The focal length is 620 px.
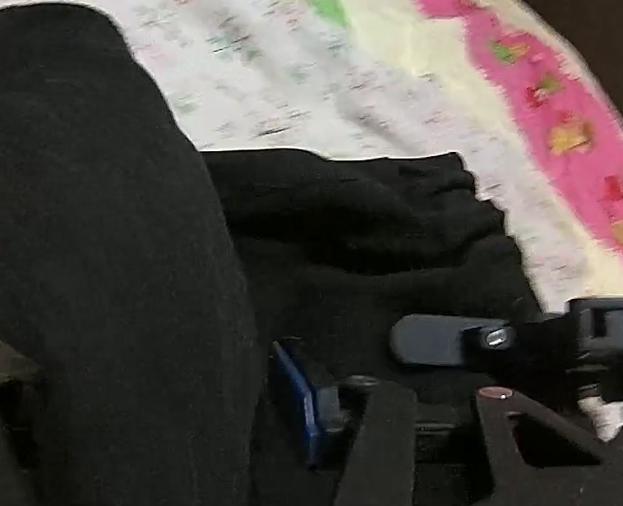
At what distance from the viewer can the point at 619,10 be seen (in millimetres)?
1347

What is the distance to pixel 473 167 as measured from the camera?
668mm

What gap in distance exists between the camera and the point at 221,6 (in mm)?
497

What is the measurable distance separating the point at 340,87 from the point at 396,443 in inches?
20.16

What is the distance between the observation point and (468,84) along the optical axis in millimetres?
987

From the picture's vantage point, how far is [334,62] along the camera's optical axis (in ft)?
1.861

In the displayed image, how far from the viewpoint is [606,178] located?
104.8cm

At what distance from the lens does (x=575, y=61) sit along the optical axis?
1253mm

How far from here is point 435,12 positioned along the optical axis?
3.815 ft

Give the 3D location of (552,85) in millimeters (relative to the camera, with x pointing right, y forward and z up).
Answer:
(505, 1148, 324)

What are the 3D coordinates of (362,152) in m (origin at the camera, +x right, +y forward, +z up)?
(0.047, 0.535, 0.088)

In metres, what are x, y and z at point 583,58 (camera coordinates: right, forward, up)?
(0.702, 1.373, 0.459)

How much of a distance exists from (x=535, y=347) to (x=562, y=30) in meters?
1.488

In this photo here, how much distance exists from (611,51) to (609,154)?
1.457ft

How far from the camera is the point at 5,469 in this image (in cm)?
6.8

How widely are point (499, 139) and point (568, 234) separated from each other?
0.163 m
